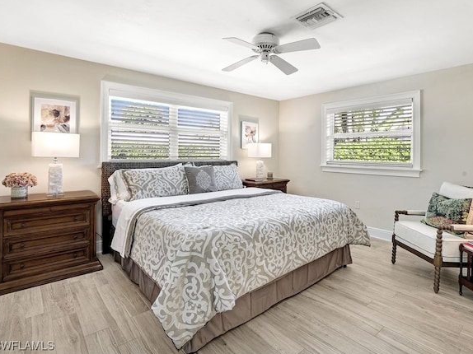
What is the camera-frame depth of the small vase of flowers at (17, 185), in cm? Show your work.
Edges: (1, 183), (37, 183)
Actual size across the view ~ 35.5 cm
Size in pixels = 37 - 1 = 36 px
Focal length ~ 260 px
Distance = focal length * actual size / size in pixels = 260 * 35.5 / 36 = 256.4 cm
